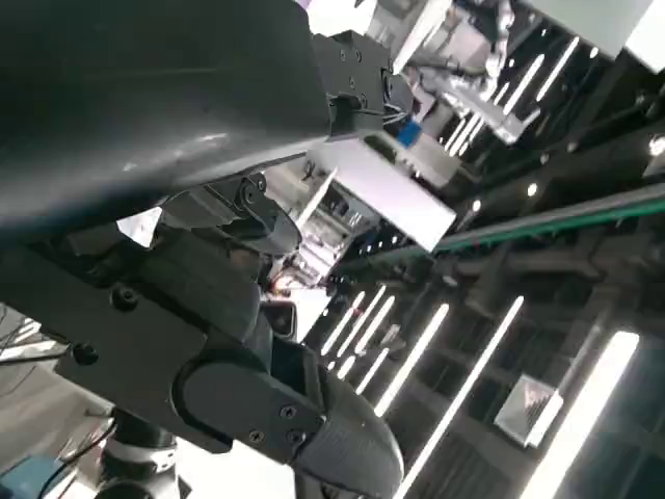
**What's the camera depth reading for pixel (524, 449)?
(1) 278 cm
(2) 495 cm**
1

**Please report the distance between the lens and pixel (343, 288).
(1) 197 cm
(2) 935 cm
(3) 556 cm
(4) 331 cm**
3

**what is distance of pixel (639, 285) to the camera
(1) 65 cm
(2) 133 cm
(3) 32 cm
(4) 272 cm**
4

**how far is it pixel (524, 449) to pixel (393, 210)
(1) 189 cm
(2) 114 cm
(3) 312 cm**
1

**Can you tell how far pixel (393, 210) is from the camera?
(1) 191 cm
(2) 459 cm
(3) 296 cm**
3

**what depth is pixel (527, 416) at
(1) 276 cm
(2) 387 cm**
1

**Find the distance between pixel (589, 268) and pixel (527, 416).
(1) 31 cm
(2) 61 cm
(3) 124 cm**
3

